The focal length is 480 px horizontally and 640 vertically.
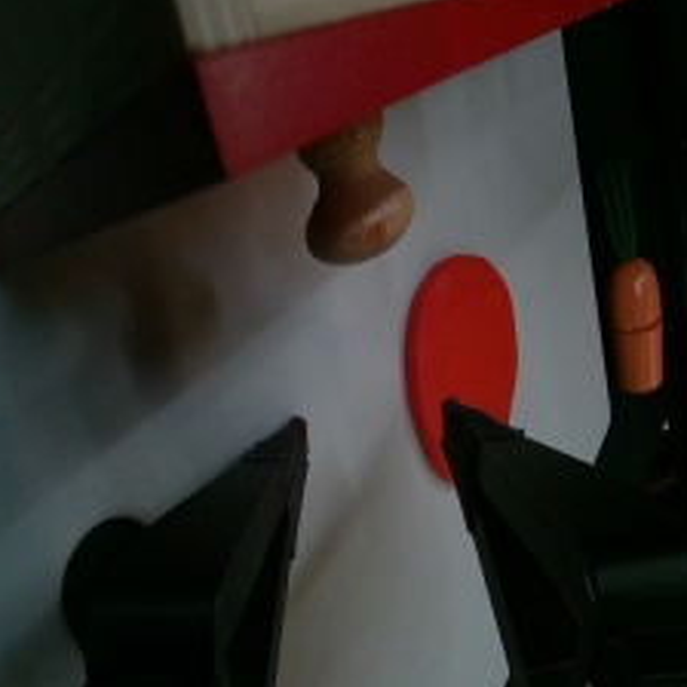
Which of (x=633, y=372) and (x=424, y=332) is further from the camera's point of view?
(x=633, y=372)

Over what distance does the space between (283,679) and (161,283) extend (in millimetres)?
94

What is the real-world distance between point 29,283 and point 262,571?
6.9 cm

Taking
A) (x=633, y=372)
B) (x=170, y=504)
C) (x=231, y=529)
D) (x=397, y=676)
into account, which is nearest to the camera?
(x=231, y=529)

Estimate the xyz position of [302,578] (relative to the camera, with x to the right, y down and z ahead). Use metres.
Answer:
(-0.013, 0.055, 0.148)

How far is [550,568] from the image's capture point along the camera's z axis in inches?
3.27

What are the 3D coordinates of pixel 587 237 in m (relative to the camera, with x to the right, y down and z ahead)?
(0.162, -0.053, 0.312)

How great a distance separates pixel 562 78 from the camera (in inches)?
11.35

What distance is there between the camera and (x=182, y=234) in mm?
124

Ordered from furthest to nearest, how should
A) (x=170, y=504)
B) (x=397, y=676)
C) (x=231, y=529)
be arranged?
(x=397, y=676) → (x=170, y=504) → (x=231, y=529)

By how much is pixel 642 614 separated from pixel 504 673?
7.51 inches

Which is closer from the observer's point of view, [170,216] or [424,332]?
[170,216]

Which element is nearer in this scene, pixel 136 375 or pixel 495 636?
pixel 136 375

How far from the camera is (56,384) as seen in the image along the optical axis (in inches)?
4.11

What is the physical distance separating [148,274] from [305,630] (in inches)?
3.64

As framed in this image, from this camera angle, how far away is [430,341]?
180 millimetres

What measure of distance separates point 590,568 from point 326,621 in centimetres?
10.3

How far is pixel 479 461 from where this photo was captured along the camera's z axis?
0.375ft

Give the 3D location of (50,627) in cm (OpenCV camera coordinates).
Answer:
(-6.3, 4.6, 10.3)

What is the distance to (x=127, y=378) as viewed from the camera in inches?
4.50

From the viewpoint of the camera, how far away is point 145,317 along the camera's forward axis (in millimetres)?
117

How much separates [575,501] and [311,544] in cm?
8.9

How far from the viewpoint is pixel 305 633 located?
0.149 m
